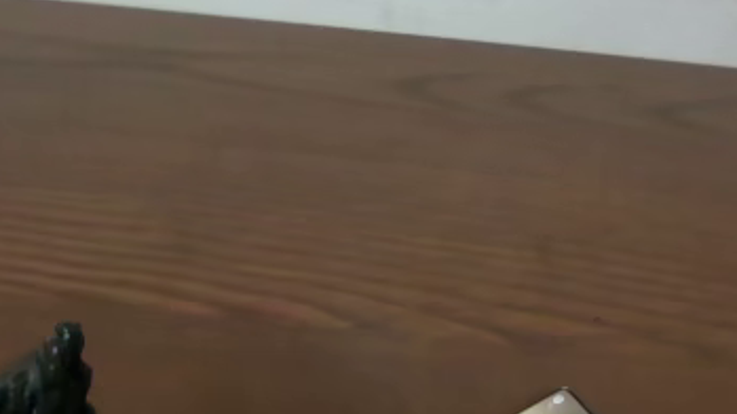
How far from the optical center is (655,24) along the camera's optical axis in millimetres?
568

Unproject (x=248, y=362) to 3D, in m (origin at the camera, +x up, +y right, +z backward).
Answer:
(-0.066, -0.051, -0.312)

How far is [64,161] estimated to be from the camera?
0.430 meters

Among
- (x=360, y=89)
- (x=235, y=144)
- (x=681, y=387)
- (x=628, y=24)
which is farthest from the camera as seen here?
(x=628, y=24)

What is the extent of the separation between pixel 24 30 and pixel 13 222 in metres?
0.264

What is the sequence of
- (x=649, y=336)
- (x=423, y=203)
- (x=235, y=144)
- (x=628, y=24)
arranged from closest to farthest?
(x=649, y=336) < (x=423, y=203) < (x=235, y=144) < (x=628, y=24)

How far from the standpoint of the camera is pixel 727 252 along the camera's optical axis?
1.239 ft

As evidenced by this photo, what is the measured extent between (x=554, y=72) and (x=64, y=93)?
37.2 centimetres

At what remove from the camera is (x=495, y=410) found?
29.3 centimetres

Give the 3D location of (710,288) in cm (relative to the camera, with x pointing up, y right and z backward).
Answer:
(-4.4, 18.3, -35.4)

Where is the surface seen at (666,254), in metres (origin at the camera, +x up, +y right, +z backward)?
(-0.027, 0.168, -0.375)

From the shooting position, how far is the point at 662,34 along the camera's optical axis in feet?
1.878

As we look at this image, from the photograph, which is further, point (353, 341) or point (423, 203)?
point (423, 203)

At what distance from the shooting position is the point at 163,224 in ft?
1.262

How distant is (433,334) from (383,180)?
126 mm

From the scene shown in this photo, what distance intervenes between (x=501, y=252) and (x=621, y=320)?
0.073 m

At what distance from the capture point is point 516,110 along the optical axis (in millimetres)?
499

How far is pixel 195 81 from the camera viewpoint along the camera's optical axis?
51.9 centimetres

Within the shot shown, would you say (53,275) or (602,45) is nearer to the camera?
(53,275)

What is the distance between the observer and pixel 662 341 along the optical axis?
32.3cm

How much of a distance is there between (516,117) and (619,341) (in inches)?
8.45

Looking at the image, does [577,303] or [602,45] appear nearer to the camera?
[577,303]

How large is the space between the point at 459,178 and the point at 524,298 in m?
0.107
